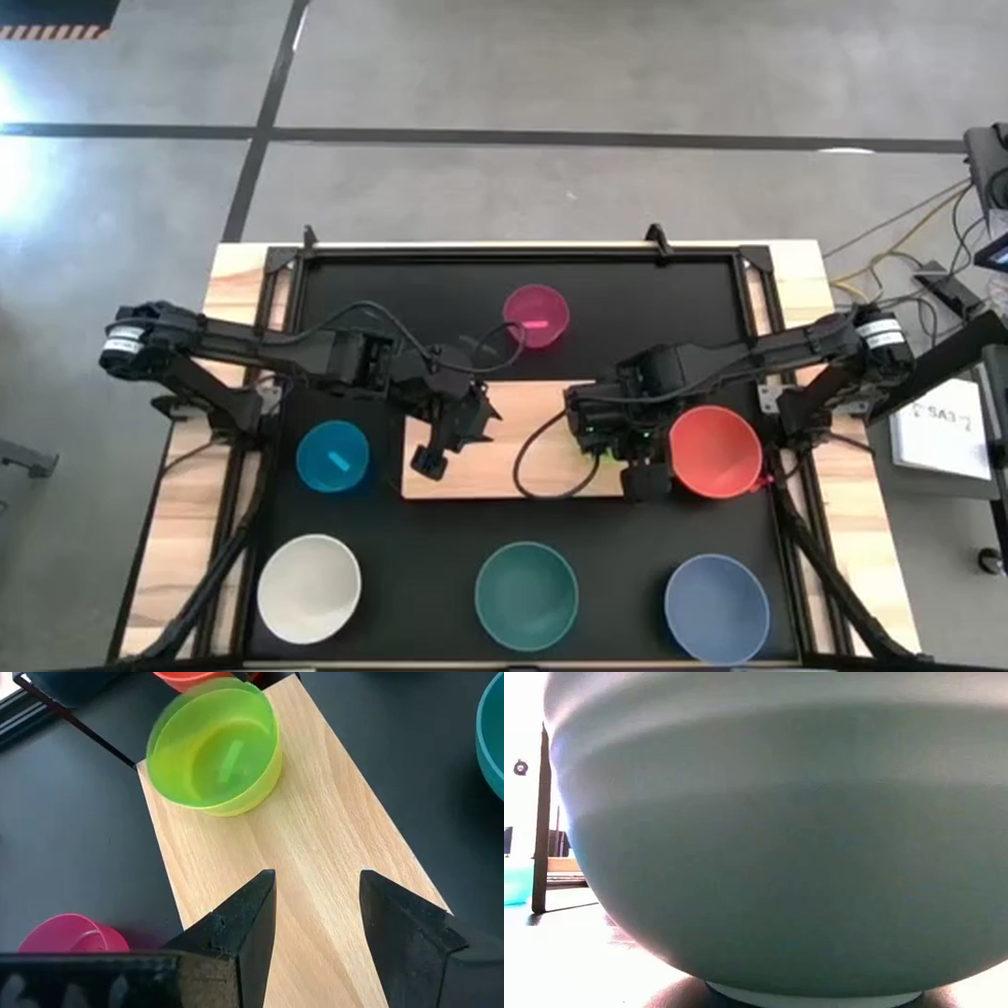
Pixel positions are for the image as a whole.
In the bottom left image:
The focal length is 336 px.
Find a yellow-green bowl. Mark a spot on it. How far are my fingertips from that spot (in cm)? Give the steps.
Where the fingertips would meet: pixel (319, 883), depth ≈ 11.0 cm
Yellow-green bowl: pixel (213, 744), depth ≈ 33.2 cm
Ahead = object depth - fingertip depth = 33.2 - 11.0 = 22.2 cm
Right of the fingertips ≈ -8.4 cm
Down from the fingertips ≈ -9.9 cm
Distance = √(ahead² + right² + down²) = √(22.2² + (-8.4)² + (-9.9)²) = 25.7 cm
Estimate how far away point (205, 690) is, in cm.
30.6
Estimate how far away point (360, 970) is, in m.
0.24
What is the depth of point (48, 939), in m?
0.34
